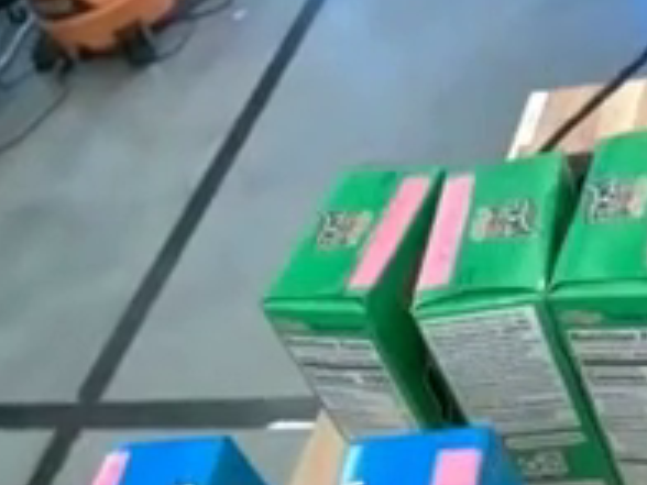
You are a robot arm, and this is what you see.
Which one is closer up, the point at (113, 239) or the point at (37, 28)? Answer: The point at (113, 239).
Could you estimate how far the point at (539, 54) is from the camera? Roughly is fine. Answer: ~2.6 meters.
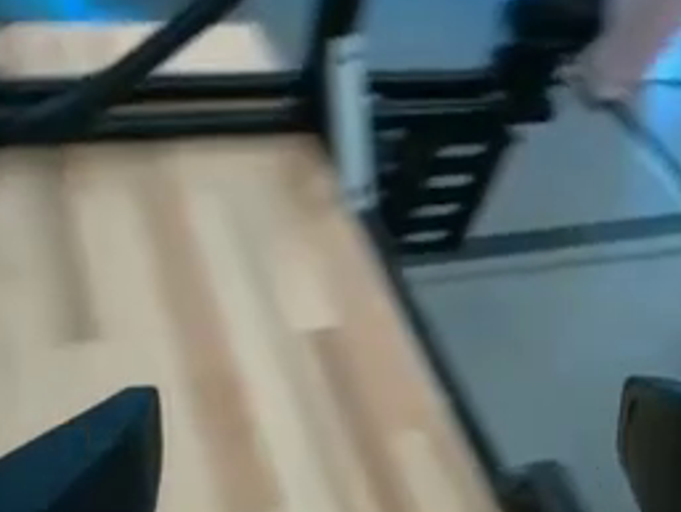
Which one is closer up, the point at (70, 502) or the point at (488, 75)? Answer: The point at (70, 502).
Could you estimate how far the point at (518, 131) is from the camera? Roughly is fine. Answer: ~1.0 meters.
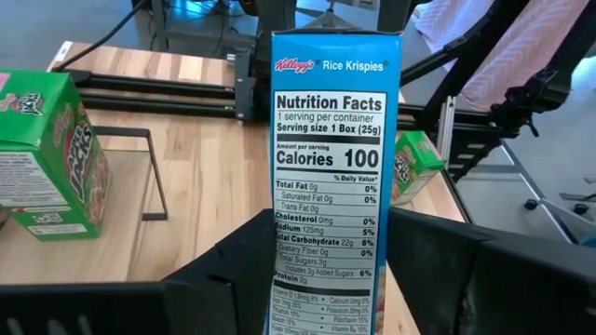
Which one is closer up, the point at (34, 184) or the point at (366, 58)? Answer: The point at (366, 58).
Could you estimate how far the point at (563, 185) is from the camera? Roughly is fine. Answer: ~2.1 meters.
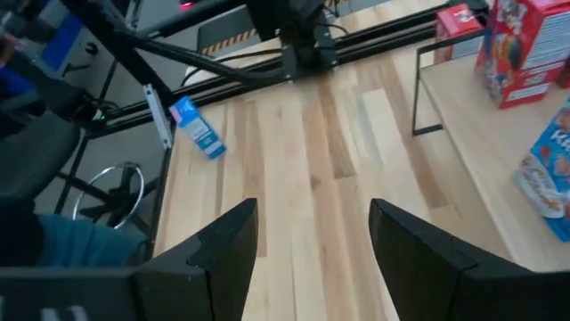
Which one is closer up, the point at (209, 248) or the point at (302, 282)? Answer: The point at (209, 248).
Could you estimate how far the point at (514, 182) is from the camera? Roughly is fine. Answer: ~0.3 meters.
